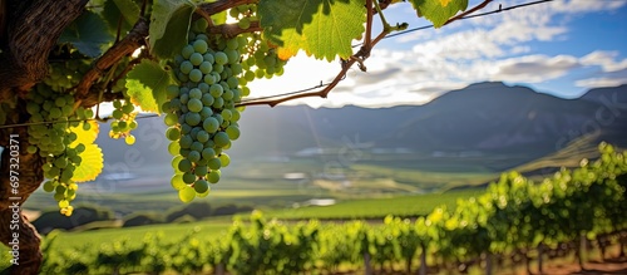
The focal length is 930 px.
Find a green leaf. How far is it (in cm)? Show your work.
Pixel: (87, 34)
Edge pixels: (63, 32), (112, 37)
Size in the image = sqrt((112 - 63)**2 + (37 - 32)**2) = 49 px
Actual size ~ 6.1 cm
Depth = focal length * actual size / size in the image = 930 * 6.1 / 49 = 115.8 cm
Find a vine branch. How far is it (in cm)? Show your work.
Pixel: (113, 57)
Edge pixels: (75, 94), (147, 23)
Size in the image = sqrt((147 - 75)**2 + (94 - 23)**2) = 101 px
Actual size ~ 10.7 cm
Depth = focal length * actual size / size in the image = 930 * 10.7 / 101 = 98.5 cm
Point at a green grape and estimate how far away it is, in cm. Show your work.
Pixel: (207, 103)
Edge pixels: (182, 199), (232, 10)
Size in the image = sqrt((232 - 182)**2 + (199 - 10)**2) = 196 px
Actual size ~ 19.2 cm
Depth = focal length * actual size / size in the image = 930 * 19.2 / 196 = 91.1 cm
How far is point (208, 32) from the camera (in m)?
0.950
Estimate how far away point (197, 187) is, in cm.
89.2
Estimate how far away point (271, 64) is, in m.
1.076
